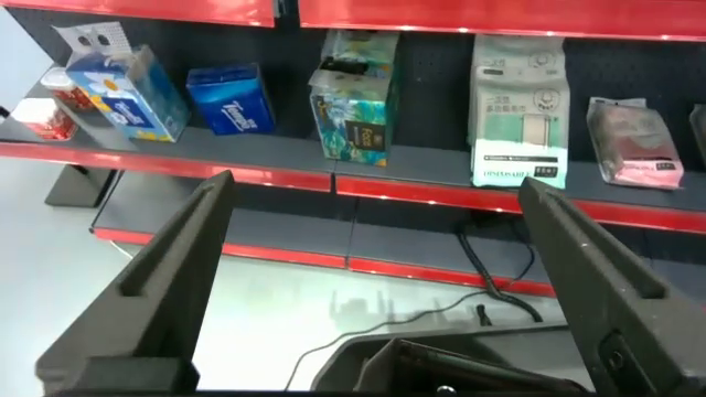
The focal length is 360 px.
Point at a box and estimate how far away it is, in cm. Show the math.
Location: (226, 88)
Opposite edges: (197, 104), (267, 97)
Size in the image = sqrt((267 - 197)**2 + (104 - 97)**2) = 70 px
True size ~ 14.5 cm
Distance from the camera = focal length * true size / size in the image = 360 * 14.5 / 70 = 74.6 cm
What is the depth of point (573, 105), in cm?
80.9
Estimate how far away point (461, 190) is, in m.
0.717
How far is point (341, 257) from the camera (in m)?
1.078
